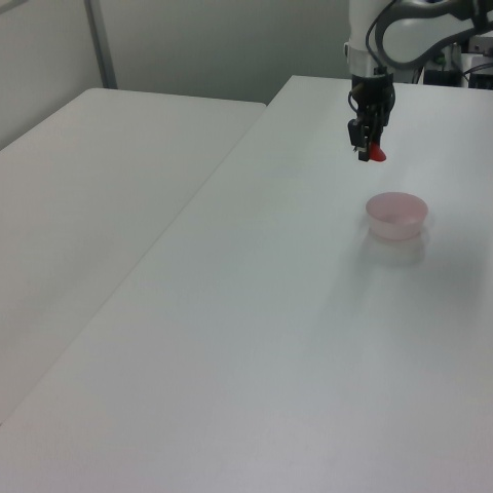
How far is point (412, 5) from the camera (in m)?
0.954
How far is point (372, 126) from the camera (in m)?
1.185
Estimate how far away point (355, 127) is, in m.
1.159
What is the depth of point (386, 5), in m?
1.034
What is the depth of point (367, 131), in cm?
119.5
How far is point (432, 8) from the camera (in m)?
0.930
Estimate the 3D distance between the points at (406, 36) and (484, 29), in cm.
11.1
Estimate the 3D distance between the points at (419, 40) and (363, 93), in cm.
20.5
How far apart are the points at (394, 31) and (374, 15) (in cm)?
10.6
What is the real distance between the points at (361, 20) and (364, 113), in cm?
17.5
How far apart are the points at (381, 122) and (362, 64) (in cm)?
15.2
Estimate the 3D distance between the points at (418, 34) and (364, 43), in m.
0.152
